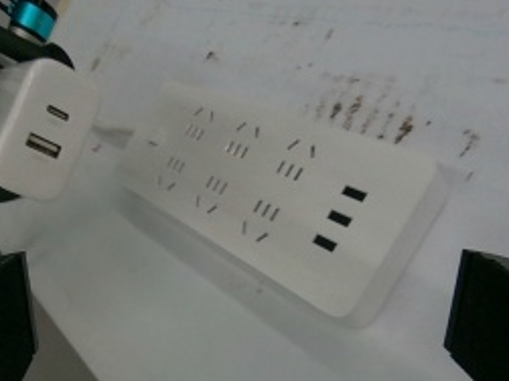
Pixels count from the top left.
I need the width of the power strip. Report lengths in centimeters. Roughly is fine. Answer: 8 cm
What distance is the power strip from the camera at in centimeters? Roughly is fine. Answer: 23 cm
